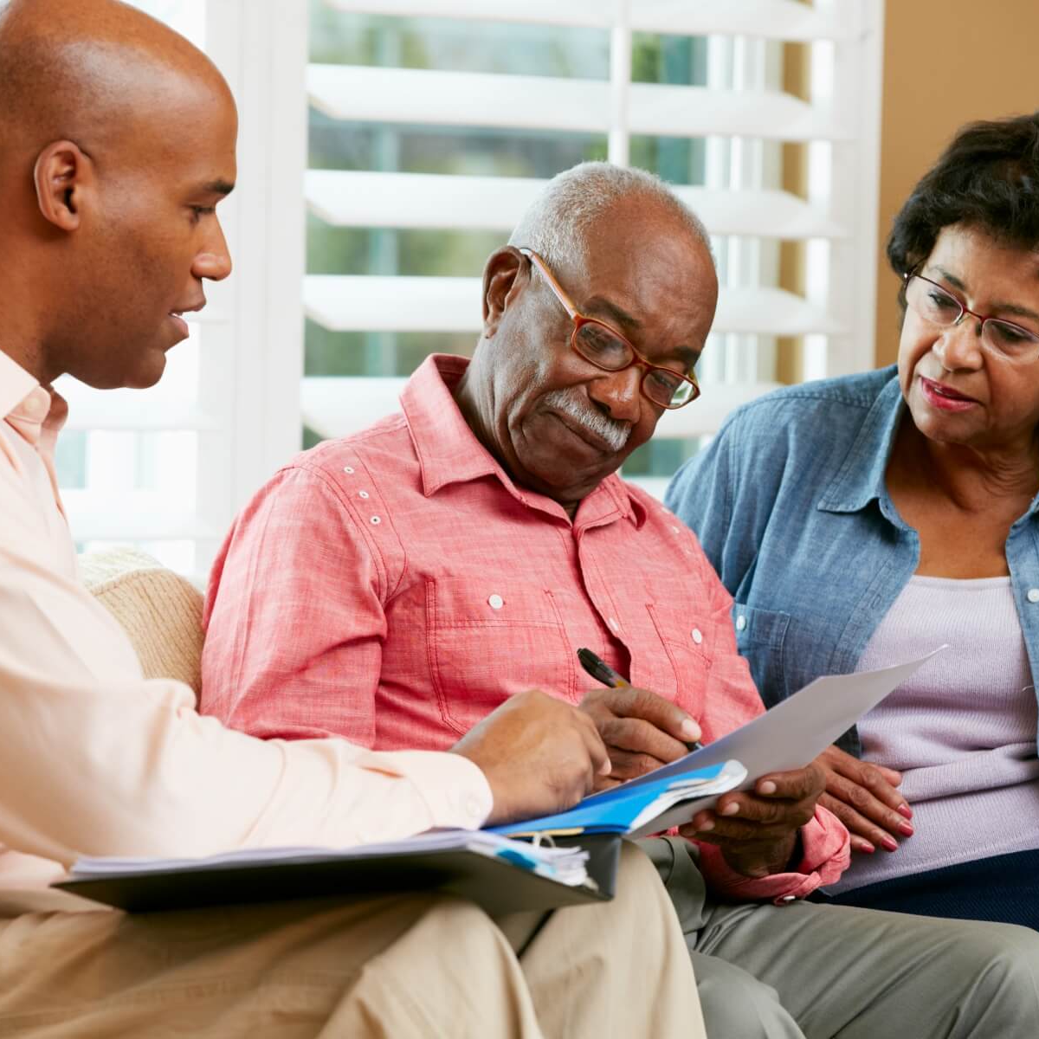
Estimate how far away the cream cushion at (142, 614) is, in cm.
290.2
